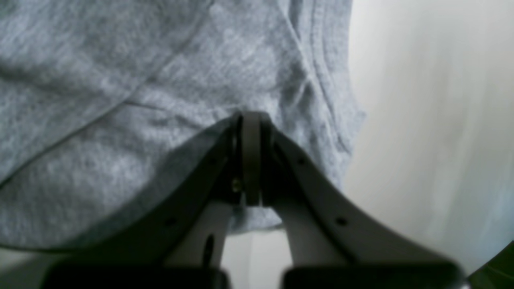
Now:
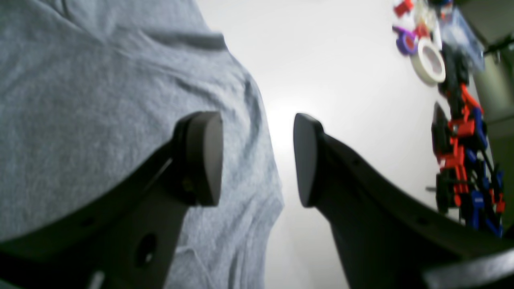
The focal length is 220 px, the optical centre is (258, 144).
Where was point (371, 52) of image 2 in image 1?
out of view
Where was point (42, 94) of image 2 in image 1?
out of view
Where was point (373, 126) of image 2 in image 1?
out of view
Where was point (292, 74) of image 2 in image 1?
out of view
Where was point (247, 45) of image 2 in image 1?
out of view
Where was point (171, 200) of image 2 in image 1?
on the gripper
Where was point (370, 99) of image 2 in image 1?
out of view
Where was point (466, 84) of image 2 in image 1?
out of view
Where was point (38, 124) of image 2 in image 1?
out of view
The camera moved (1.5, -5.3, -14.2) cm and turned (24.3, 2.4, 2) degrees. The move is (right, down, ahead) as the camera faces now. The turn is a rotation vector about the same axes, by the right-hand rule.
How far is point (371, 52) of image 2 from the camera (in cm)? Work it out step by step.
In image 1: out of view, so can't triangulate
Depth ~ 46.4 cm
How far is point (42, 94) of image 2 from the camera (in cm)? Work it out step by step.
In image 1: out of view, so can't triangulate
Depth ~ 19.8 cm
